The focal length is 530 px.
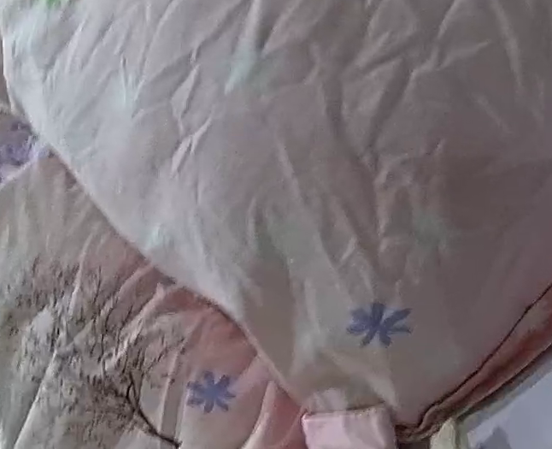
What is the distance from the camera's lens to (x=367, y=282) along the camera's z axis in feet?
0.654

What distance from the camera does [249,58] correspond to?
169 mm

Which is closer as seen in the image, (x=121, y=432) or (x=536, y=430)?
(x=536, y=430)

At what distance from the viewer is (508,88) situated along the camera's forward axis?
153 mm

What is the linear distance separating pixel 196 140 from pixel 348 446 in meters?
0.155

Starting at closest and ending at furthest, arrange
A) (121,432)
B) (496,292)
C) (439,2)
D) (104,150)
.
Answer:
(439,2) < (496,292) < (104,150) < (121,432)

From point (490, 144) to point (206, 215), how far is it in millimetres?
109

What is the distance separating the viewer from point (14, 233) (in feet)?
0.951

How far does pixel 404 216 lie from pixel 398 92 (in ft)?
0.150

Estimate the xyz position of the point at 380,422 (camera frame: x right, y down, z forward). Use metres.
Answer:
(0.048, 0.089, 0.223)

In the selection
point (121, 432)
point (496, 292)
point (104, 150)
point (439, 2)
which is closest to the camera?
point (439, 2)

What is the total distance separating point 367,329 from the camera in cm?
20.9

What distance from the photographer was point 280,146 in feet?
0.591

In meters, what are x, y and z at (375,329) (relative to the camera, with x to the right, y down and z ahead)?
(0.040, 0.042, 0.207)

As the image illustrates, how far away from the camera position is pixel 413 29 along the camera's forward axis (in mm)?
150

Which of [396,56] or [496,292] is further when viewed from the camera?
[496,292]

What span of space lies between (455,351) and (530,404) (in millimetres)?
44

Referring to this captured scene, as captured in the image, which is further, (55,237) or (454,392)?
(55,237)

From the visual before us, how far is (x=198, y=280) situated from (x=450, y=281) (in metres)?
0.110

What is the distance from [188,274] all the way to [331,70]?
12.0 centimetres

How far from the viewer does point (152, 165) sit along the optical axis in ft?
0.681

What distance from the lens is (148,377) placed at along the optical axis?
0.279 metres

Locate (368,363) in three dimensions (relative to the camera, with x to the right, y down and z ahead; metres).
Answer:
(0.040, 0.059, 0.216)
